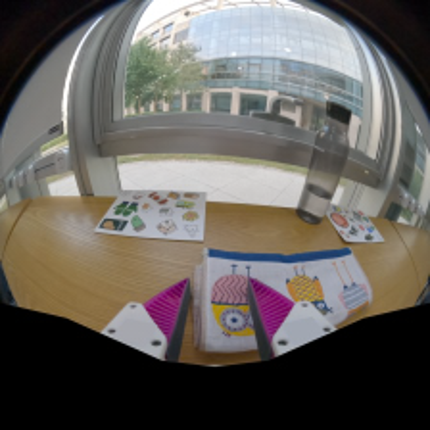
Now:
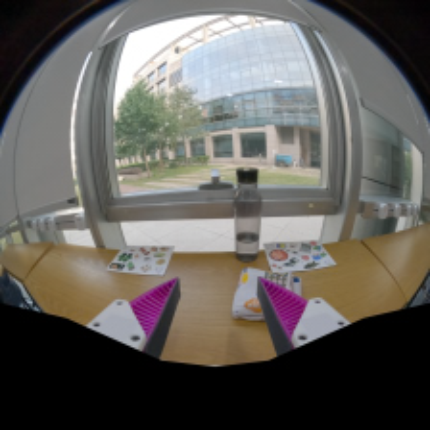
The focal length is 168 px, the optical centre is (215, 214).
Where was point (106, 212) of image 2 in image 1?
[100, 142]
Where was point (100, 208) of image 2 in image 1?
[93, 137]
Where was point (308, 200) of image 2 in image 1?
[363, 165]
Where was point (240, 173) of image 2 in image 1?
[335, 107]
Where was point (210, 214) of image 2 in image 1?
[263, 152]
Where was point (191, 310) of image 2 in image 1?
hidden
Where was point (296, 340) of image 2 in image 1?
on the gripper
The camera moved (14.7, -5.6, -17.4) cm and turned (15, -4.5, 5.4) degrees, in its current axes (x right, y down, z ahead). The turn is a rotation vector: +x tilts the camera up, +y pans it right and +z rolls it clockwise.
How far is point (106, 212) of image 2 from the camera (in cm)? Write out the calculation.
Match in image 1: (100, 142)
Lens distortion: too large to triangulate
Depth by eye ≈ 56.1 cm
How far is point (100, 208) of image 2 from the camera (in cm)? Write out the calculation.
Match in image 1: (93, 137)
Lens distortion: too large to triangulate
Depth by eye ≈ 54.2 cm
